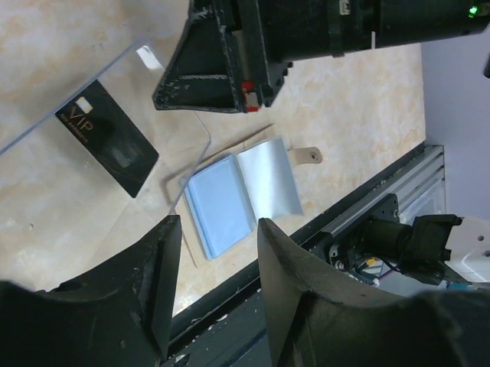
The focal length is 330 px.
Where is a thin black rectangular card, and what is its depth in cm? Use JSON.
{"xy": [93, 116], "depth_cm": 25.9}
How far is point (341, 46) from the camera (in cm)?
17.6
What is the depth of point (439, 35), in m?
0.160
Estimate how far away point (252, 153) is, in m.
0.363
